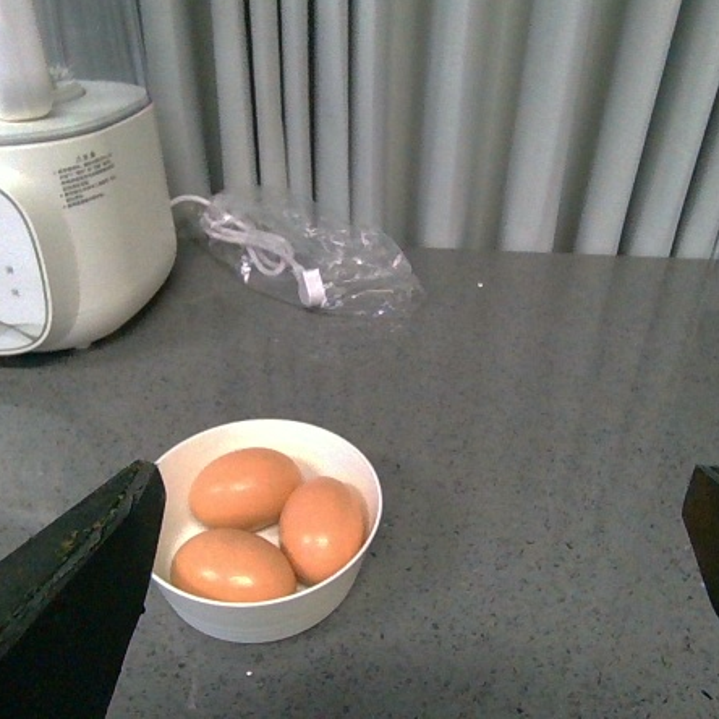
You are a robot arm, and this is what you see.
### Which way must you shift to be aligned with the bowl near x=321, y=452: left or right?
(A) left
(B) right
(A) left

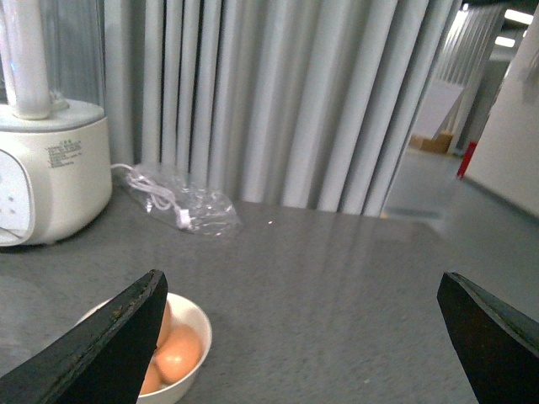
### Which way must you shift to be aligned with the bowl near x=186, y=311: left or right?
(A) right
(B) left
(B) left

